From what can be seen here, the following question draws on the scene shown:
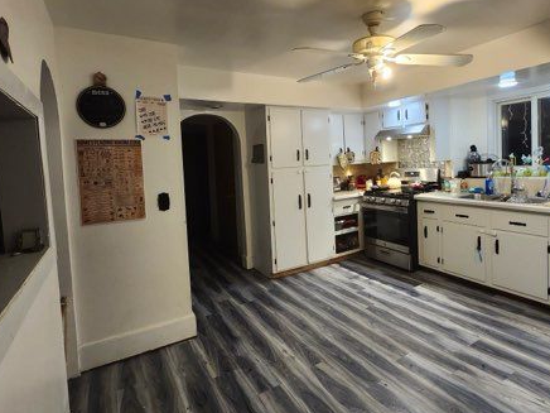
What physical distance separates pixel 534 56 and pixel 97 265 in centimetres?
369

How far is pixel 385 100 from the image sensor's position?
12.8 ft

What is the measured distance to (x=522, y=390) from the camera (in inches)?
74.9

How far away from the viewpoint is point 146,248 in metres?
2.70

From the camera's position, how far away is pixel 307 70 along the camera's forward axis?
3.47 m

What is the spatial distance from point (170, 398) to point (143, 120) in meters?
1.88

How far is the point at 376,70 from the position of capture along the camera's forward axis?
2204 mm

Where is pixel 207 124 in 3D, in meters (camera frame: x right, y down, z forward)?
(-1.06, -1.36, 5.43)

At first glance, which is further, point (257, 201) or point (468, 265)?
point (257, 201)

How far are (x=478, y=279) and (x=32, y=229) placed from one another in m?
3.51

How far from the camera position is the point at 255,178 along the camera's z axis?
13.9 feet

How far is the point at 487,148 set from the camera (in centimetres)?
374

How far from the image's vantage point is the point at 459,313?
2.81 metres

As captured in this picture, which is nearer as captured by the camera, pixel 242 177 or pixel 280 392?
pixel 280 392

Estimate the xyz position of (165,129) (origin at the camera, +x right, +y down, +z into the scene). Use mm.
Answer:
(-834, -615, 2646)

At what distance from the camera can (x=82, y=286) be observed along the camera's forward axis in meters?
2.56

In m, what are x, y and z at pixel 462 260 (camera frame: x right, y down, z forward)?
(1.94, 0.55, 3.31)

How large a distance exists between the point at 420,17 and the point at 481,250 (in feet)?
7.37

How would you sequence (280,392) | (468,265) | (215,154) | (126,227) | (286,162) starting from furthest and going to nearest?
1. (215,154)
2. (286,162)
3. (468,265)
4. (126,227)
5. (280,392)

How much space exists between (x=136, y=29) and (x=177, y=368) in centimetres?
240

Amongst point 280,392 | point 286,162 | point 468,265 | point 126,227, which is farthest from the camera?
point 286,162

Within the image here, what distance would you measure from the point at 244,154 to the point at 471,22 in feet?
9.25
